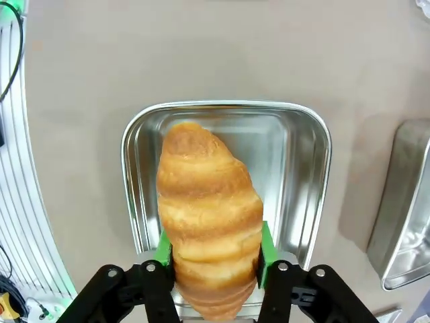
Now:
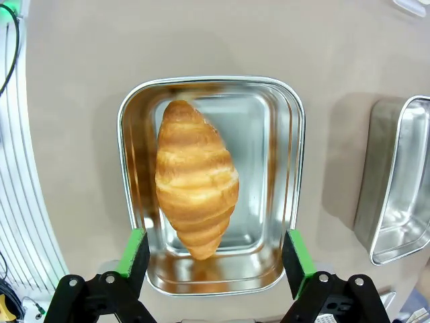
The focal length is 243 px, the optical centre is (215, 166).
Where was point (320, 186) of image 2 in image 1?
[337, 210]
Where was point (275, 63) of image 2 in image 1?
[298, 79]
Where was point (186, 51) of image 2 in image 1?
[199, 63]
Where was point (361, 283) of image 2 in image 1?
on the gripper
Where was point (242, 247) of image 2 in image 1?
hidden
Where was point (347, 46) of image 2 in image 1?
[374, 61]
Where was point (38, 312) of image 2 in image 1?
[42, 313]
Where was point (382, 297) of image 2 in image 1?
[389, 314]
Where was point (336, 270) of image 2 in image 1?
hidden
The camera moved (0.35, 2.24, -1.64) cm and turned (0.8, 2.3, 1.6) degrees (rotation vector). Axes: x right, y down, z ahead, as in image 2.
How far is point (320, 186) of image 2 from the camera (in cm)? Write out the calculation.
In image 1: (337, 210)
Lens distortion: too large to triangulate
Depth by eye ≈ 23.7 cm
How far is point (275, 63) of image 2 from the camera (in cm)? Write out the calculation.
In image 1: (298, 79)
Lens distortion: too large to triangulate
Depth by eye ≈ 19.8 cm
